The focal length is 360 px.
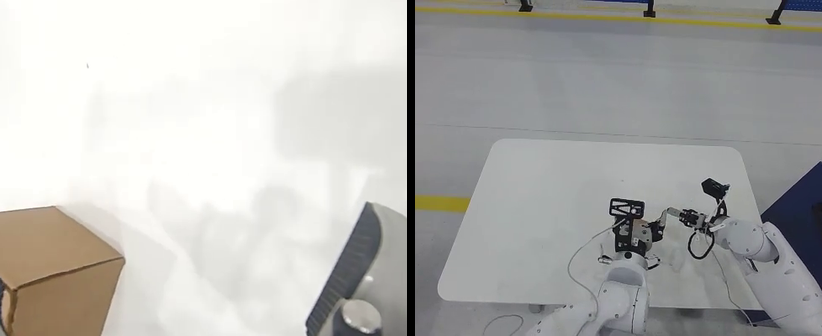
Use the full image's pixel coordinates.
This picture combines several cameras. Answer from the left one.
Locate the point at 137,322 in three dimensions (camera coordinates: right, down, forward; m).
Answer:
(-0.039, 0.101, 0.224)

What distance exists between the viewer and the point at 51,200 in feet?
0.853

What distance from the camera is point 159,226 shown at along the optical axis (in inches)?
8.43

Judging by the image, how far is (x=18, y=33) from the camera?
274mm

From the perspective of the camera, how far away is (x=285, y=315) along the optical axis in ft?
0.590

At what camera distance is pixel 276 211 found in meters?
0.182

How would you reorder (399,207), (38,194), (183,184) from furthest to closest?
(38,194) > (183,184) > (399,207)

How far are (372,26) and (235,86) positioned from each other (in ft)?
0.202

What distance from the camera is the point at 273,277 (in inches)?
7.21

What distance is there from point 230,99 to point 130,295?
0.450ft

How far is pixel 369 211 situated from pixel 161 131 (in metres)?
0.135

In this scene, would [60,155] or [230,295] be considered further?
[60,155]

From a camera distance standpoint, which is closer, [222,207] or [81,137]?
[222,207]

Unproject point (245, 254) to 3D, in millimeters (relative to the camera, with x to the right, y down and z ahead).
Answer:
(24, 45, 190)

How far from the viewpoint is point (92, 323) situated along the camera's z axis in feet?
0.726

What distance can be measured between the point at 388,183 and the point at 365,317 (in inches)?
3.79

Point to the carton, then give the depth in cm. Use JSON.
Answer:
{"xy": [41, 276], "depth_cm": 16.7}

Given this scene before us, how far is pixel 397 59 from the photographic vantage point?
15.9 cm
